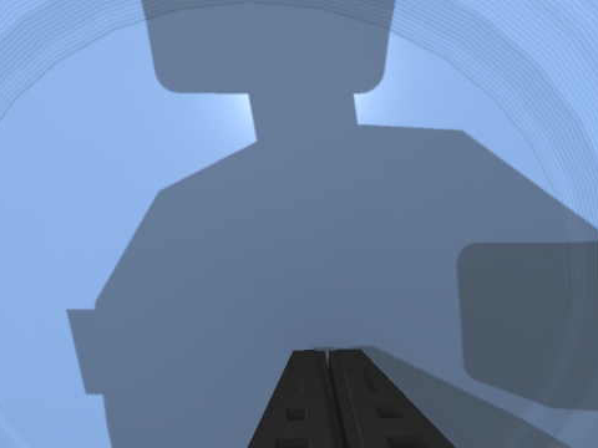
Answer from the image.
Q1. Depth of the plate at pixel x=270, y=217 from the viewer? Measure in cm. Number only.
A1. 8.1

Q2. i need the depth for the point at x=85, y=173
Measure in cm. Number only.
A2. 7.6

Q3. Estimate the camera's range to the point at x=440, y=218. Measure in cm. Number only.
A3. 8.2

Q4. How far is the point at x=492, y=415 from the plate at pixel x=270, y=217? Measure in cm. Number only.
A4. 6.9

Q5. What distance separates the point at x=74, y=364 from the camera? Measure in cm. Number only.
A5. 9.2

